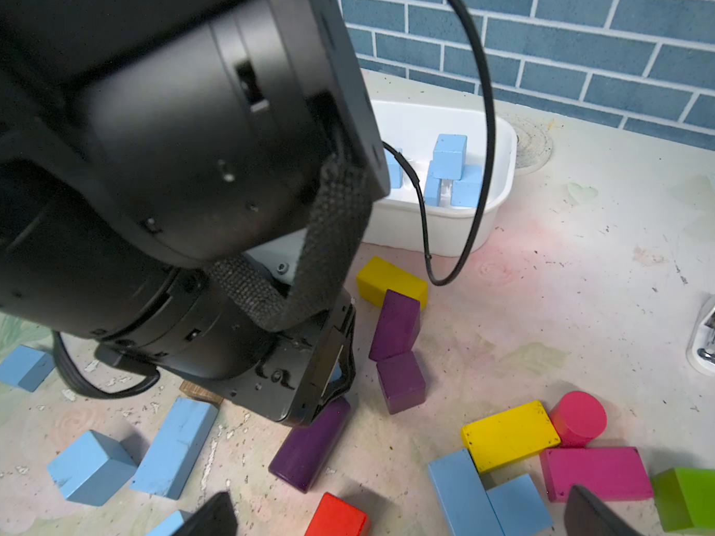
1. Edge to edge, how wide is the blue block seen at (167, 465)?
3.3 cm
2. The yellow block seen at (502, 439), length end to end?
6.0 cm
